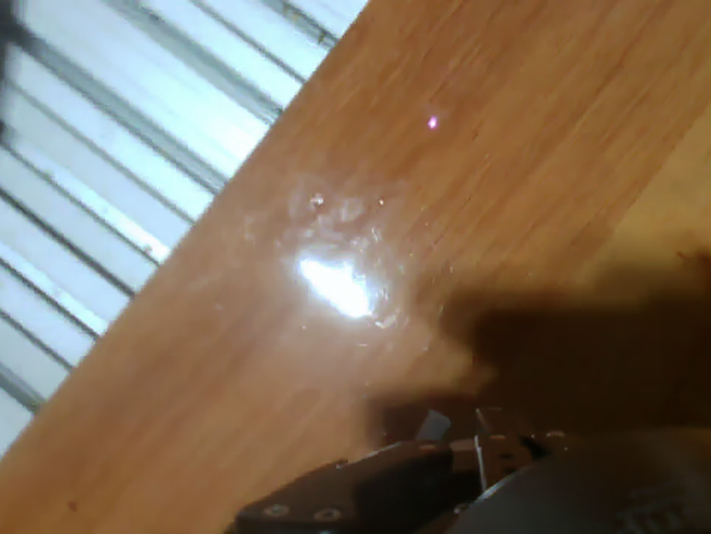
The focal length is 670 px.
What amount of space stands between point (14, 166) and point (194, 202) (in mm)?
91

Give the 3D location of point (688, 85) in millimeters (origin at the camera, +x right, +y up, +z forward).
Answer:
(160, 87, 316)

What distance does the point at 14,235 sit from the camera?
34.0cm

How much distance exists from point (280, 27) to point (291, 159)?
2.57 inches

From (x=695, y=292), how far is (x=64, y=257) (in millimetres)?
307

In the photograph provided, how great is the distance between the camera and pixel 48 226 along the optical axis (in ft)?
1.11

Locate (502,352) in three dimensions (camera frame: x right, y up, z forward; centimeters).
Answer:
(7.1, -4.1, 32.0)

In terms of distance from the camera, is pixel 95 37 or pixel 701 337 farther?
pixel 95 37

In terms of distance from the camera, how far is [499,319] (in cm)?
32.0

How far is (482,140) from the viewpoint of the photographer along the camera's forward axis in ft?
1.05

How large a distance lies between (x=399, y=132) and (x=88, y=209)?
15.8cm

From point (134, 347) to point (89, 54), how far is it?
0.15 metres

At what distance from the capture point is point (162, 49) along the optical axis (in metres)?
0.34

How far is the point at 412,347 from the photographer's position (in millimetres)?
323

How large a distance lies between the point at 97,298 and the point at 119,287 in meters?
0.01

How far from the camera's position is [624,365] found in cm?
31.6

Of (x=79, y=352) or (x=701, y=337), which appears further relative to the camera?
(x=79, y=352)

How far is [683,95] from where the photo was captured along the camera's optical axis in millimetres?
316

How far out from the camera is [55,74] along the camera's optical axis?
1.113ft

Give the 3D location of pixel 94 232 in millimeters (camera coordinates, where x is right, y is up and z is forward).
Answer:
(-128, 17, 338)

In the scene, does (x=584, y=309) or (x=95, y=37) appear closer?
(x=584, y=309)
